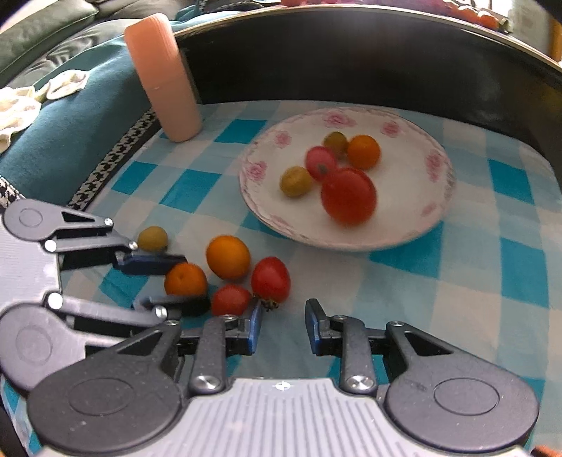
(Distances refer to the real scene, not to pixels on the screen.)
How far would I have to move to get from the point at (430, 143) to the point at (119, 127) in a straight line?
387 millimeters.

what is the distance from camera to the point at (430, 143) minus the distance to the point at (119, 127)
-92 millimeters.

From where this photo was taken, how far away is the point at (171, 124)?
306 millimeters.

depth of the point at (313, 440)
38 millimeters.

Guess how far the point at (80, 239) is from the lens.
129 millimeters.

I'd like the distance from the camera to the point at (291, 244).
205 millimeters.

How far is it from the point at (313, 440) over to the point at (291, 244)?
172 millimeters.

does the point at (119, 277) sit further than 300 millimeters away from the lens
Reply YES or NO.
NO.

